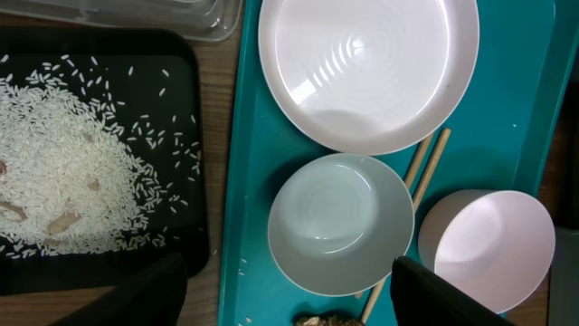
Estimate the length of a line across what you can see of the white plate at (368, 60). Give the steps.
Physical span ≈ 17.6 cm
Edges: (265, 77), (469, 77)
Span in pixels = 469 - 265 = 204 px
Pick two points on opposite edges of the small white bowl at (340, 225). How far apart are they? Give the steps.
Physical span ≈ 11.8 cm
Edges: (269, 225), (413, 225)
Span in pixels = 413 - 269 = 144 px
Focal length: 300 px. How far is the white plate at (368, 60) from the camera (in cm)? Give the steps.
Depth = focal length * physical span / span in pixels = 300 * 17.6 / 204 = 25.9 cm
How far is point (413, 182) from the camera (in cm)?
28.2
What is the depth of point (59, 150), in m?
0.234
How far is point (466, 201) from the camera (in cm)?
25.4
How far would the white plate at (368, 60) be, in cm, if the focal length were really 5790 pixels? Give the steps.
Depth = focal length * physical span / span in pixels = 5790 * 17.6 / 204 = 499.5 cm
